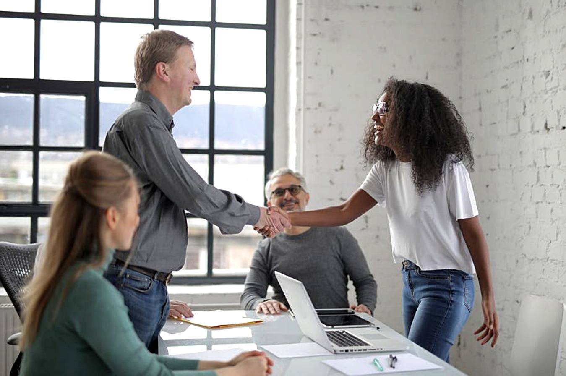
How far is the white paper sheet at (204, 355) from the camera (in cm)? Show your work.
Opposite edges: (170, 356), (248, 350)
Real span: about 23.7 cm
Span in pixels = sqrt((248 - 170)^2 + (356 - 350)^2) = 78 px
Focal length: about 670 px
Depth = focal length * real span / span in pixels = 670 * 23.7 / 78 = 203.6 cm
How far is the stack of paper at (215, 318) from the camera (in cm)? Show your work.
Opposite edges: (177, 319), (262, 319)
Real span: about 34.6 cm
Span in pixels = 262 - 177 = 85 px
Depth = focal length * real span / span in pixels = 670 * 34.6 / 85 = 272.7 cm
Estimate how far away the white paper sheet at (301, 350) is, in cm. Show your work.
Opposite edges: (260, 347), (332, 354)
Real span: about 23.0 cm
Span in pixels = sqrt((332 - 260)^2 + (354 - 347)^2) = 72 px
Depth = focal length * real span / span in pixels = 670 * 23.0 / 72 = 214.0 cm
